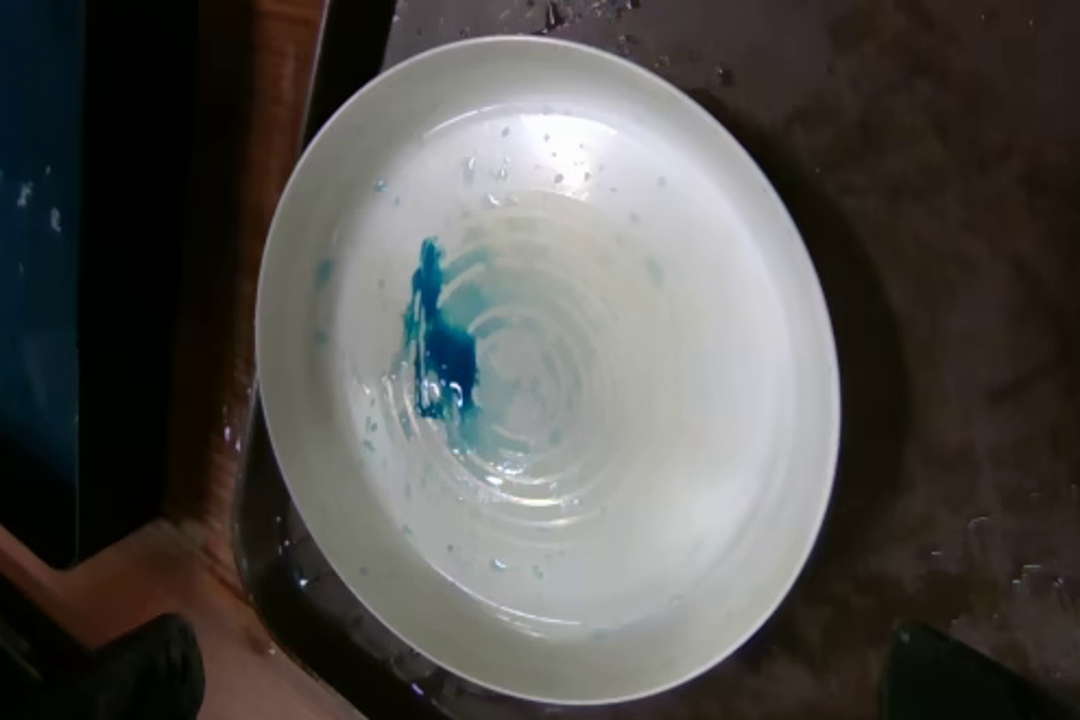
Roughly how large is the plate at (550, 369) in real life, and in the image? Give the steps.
True size ≈ 18.1 cm
Edges: (440, 48), (654, 690)
Apparent size = sqrt((654 - 440)^2 + (690 - 48)^2) = 677 px
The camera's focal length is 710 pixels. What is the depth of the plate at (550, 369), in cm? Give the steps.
Distance = focal length * true size / apparent size = 710 * 18.1 / 677 = 19.0 cm
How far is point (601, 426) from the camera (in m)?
0.203
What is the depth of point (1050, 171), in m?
0.143
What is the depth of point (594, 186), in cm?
19.0
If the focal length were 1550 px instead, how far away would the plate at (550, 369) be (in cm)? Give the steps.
Distance = focal length * true size / apparent size = 1550 * 18.1 / 677 = 41.4 cm
